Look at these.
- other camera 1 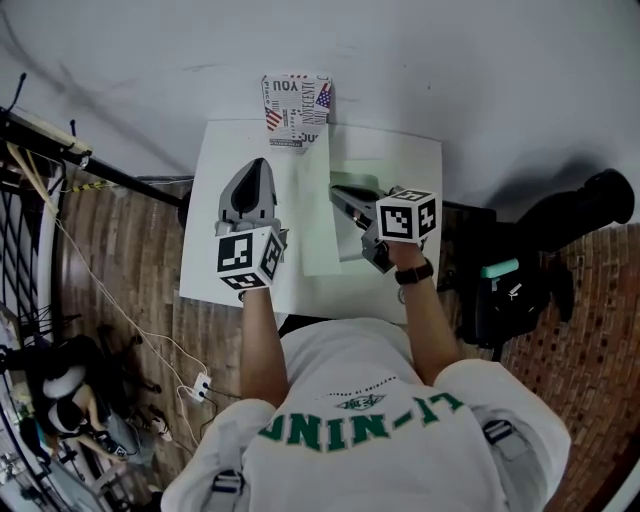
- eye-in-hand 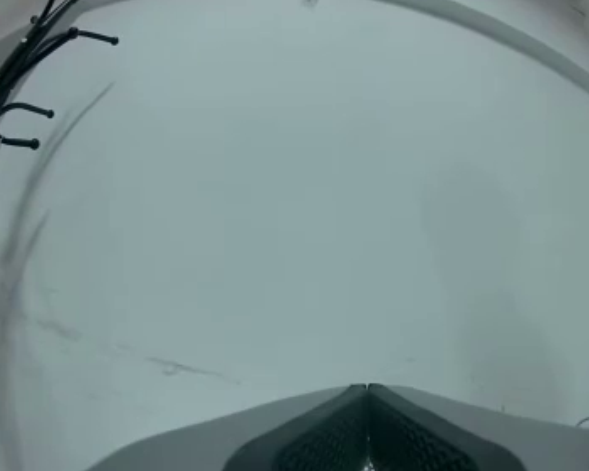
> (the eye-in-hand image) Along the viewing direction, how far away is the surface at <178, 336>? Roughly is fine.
39 centimetres
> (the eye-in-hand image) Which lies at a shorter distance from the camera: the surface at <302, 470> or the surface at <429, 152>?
The surface at <302, 470>
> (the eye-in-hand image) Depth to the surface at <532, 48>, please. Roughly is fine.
55 centimetres
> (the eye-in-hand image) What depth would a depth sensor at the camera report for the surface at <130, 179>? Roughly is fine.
49 centimetres
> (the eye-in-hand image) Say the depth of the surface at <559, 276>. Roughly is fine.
35 centimetres
